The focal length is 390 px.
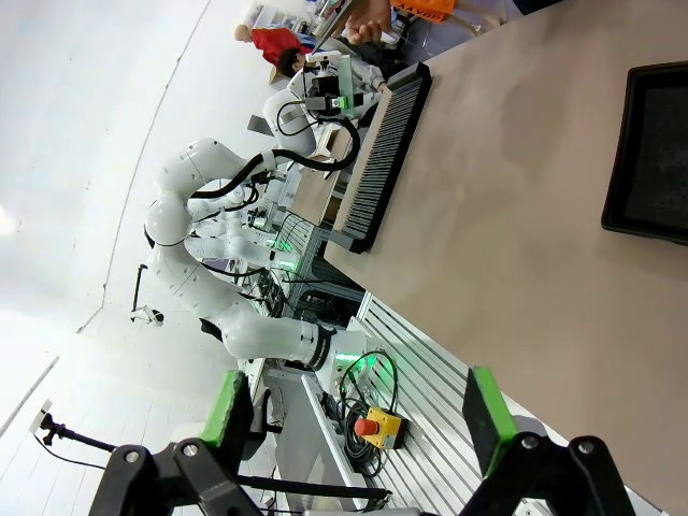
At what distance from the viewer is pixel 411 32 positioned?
3.51 metres

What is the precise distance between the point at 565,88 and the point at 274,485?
2.572ft

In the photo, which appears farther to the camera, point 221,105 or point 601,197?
point 221,105

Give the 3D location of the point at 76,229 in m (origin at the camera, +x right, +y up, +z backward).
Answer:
(-3.825, 0.518, -4.567)

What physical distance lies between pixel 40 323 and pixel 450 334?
16.785ft

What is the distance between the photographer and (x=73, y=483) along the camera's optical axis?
205.3 centimetres

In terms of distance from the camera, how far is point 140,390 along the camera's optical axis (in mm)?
3647

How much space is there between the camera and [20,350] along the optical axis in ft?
9.83

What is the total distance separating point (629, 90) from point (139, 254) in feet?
18.93

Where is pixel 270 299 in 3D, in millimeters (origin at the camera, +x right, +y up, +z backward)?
(-463, -208, -2361)

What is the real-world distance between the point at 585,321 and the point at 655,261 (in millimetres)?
96

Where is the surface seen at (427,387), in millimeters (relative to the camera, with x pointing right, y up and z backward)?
(173, -257, -776)

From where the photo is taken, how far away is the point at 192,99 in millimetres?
4630

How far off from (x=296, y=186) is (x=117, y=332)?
355.7 cm

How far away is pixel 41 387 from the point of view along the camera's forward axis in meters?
2.73

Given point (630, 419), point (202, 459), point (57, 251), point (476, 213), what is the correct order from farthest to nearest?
point (57, 251), point (476, 213), point (630, 419), point (202, 459)

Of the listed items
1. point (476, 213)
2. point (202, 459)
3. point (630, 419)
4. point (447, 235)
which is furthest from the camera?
point (447, 235)

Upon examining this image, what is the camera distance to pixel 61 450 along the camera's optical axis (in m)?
2.19

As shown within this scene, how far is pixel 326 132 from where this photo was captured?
2355mm

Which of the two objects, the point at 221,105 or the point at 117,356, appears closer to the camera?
the point at 117,356

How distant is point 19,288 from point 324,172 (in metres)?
5.02

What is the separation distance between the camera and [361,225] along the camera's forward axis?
0.90m

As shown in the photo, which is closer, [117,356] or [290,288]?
[290,288]
